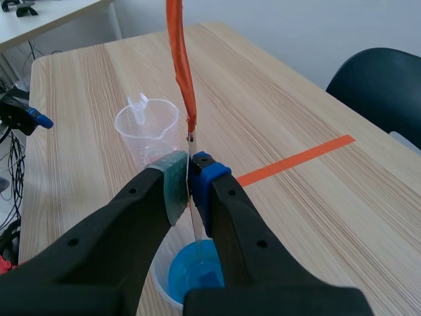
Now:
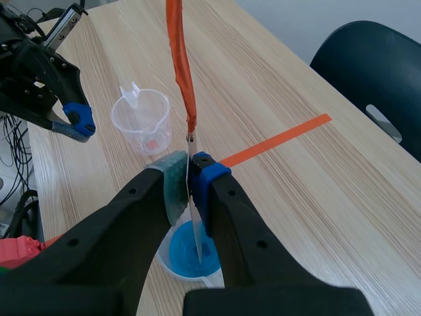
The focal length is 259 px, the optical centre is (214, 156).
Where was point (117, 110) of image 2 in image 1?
[122, 118]
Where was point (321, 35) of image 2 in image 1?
[330, 75]
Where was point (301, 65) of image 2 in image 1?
[317, 91]
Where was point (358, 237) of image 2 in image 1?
[407, 272]
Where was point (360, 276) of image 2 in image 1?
out of view
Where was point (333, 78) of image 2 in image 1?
[350, 105]
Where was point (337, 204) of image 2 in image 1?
[373, 230]
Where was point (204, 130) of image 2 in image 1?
[215, 148]
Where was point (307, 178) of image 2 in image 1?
[334, 200]
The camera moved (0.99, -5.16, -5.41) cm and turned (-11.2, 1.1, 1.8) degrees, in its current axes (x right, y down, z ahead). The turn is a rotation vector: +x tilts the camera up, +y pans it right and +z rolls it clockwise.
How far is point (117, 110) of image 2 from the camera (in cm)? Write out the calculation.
Match in image 1: (122, 118)
Lens distortion: small
Corrected for the turn = (122, 118) rotated by (11.2, -1.1, -1.8) degrees = (110, 67)
Disparity in y = 67 - 110 = -43 px
Pixels from centre = 67 - 156 = -89 px
Depth = (focal length × move down - pixels from centre × move ahead) / disparity = (259 × (-5.16) - (-89) × (-5.41)) / (-43) = (-1336.44 - 481.49) / (-43) = -1817.93 / (-43) = 42.3 cm
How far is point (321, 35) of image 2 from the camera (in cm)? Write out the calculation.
Match in image 1: (330, 75)
Lens distortion: small
Corrected for the turn = (330, 75) rotated by (11.2, -1.1, -1.8) degrees = (330, 12)
Disparity in y = 12 - 35 = -23 px
Pixels from centre = 12 - 156 = -144 px
Depth = (focal length × move down - pixels from centre × move ahead) / disparity = (259 × (-5.16) - (-144) × (-5.41)) / (-23) = (-1336.44 - 779.04) / (-23) = -2115.48 / (-23) = 92.0 cm
